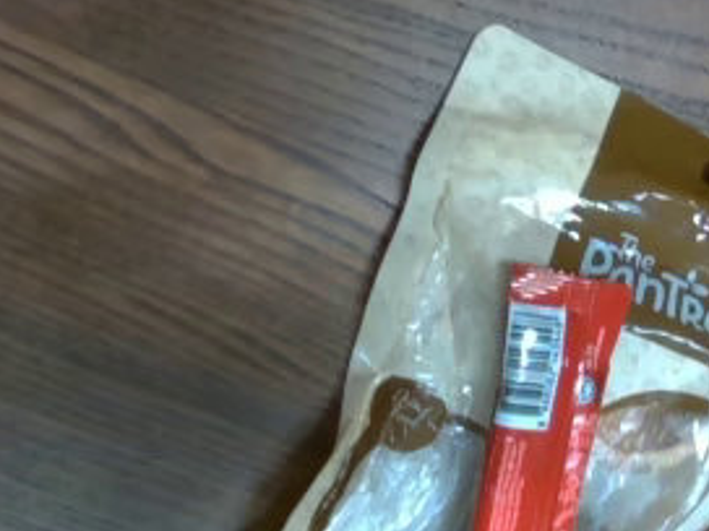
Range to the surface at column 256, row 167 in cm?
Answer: around 24.1cm
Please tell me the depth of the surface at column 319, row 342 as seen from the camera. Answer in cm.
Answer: around 24.8cm
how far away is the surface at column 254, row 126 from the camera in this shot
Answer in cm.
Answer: around 23.9cm
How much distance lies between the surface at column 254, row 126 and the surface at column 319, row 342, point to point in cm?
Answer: around 6.4cm
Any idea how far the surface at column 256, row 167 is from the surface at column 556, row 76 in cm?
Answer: around 8.8cm
